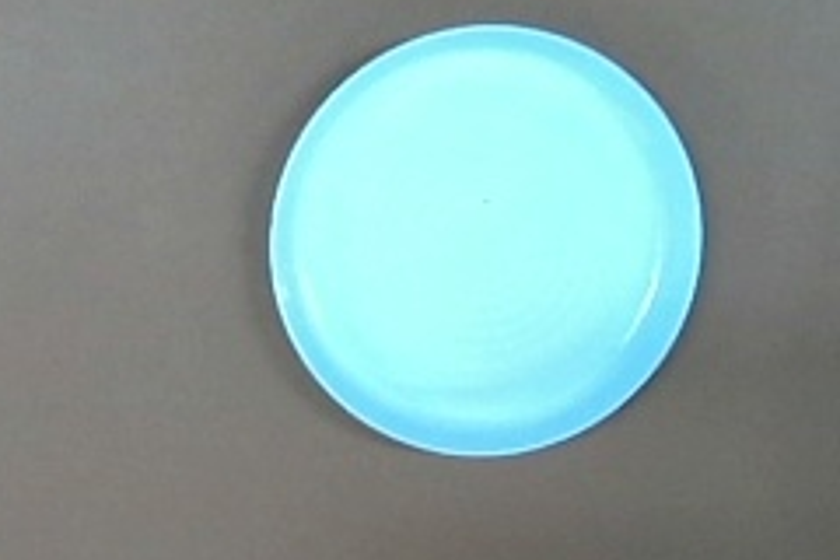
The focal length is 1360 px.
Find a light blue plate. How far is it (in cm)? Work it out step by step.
Location: (484, 225)
Edge pixels: (271, 239), (701, 239)
Span in the image = 701 - 271 = 430 px
True span: about 18.5 cm
Depth = focal length * true span / span in the image = 1360 * 18.5 / 430 = 58.5 cm
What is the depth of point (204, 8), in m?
0.589
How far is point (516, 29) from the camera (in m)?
0.566
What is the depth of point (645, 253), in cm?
59.0
